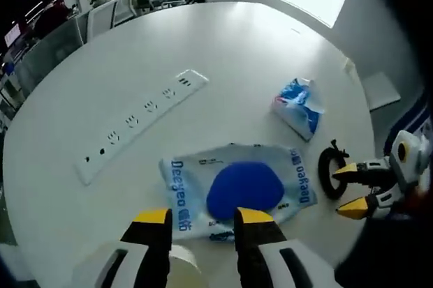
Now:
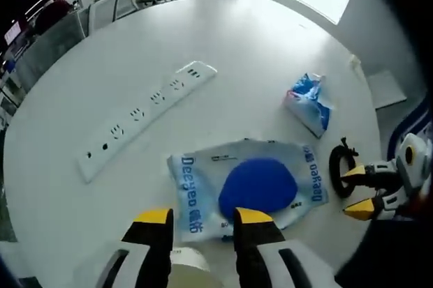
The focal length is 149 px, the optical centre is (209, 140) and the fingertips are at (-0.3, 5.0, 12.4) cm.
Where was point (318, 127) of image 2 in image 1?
[306, 131]
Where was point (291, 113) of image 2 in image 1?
[279, 117]
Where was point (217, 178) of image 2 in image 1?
[205, 180]
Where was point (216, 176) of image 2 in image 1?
[204, 178]
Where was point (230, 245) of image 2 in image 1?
[219, 243]
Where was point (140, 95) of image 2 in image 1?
[135, 102]
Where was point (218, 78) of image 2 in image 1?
[209, 85]
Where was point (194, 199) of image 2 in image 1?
[183, 200]
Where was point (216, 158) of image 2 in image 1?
[203, 162]
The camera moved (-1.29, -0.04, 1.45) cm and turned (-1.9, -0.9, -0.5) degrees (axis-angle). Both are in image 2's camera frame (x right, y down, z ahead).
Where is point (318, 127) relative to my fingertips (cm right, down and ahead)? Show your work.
Same point in image 1: (306, 131)
Lens distortion: too large to triangulate
Depth ~ 21.5 cm
Right of the camera ~ 19.9 cm
Down from the camera ~ -2.3 cm
Offset = (right, down, depth) - fingertips = (19.9, -2.3, 21.5) - (-0.3, 5.0, 12.4) = (20.2, -7.3, 9.1) cm
Between the fingers? no
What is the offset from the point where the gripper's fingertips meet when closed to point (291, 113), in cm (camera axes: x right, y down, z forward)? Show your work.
Same point in image 1: (279, 117)
Lens distortion: too large to triangulate
Depth ~ 23.8 cm
Right of the camera ~ 15.0 cm
Down from the camera ~ -5.0 cm
Offset = (right, down, depth) - fingertips = (15.0, -5.0, 23.8) - (-0.3, 5.0, 12.4) = (15.3, -10.0, 11.4) cm
Between the fingers? no
